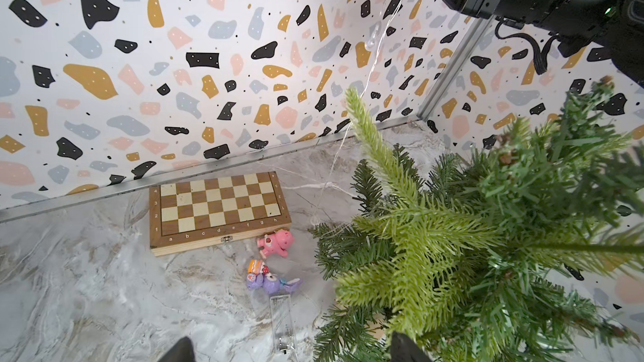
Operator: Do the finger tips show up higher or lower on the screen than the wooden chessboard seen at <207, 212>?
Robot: lower
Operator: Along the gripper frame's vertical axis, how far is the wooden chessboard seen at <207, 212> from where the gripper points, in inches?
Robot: down by 5.1in
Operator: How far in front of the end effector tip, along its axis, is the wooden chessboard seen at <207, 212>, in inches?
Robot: 13.2in
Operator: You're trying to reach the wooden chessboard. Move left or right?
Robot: left
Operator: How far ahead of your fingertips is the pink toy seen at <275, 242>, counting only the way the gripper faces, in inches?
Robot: 12.3in
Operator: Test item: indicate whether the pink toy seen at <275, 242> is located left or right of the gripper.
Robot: left
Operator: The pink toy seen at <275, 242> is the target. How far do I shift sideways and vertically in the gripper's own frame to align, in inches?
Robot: left by 1.4in, down by 6.8in
